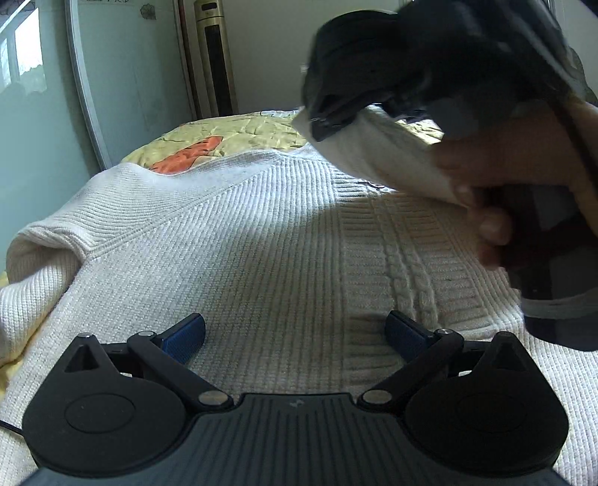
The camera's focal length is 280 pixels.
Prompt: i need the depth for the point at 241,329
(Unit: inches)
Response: 5.7 in

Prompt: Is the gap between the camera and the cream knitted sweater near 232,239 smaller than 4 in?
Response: no

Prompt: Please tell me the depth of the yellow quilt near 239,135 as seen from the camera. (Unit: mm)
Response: 490 mm

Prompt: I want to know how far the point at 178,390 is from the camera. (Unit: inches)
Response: 2.5 in

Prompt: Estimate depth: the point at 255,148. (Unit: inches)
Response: 15.9 in

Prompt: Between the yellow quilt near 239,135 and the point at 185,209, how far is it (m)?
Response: 0.297 m

